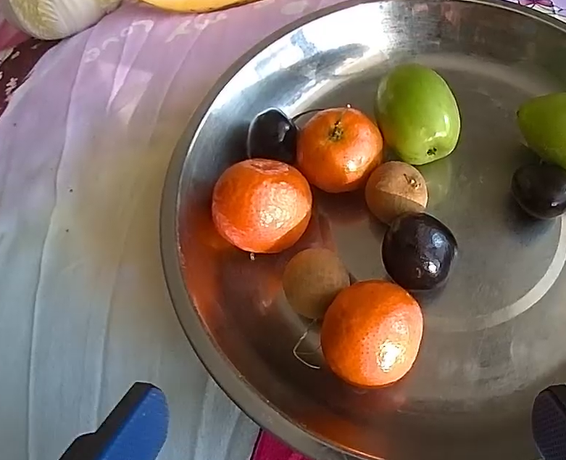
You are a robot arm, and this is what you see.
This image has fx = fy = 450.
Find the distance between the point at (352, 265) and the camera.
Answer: The point at (352, 265) sits about 17.9 cm away.
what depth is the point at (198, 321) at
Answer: About 14.9 cm from the camera.
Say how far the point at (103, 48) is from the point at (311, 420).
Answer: They're about 28.7 cm apart.
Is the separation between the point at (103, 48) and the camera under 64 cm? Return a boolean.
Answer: True
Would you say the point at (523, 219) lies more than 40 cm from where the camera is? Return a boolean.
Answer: False
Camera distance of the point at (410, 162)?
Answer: Roughly 18.1 cm from the viewpoint.
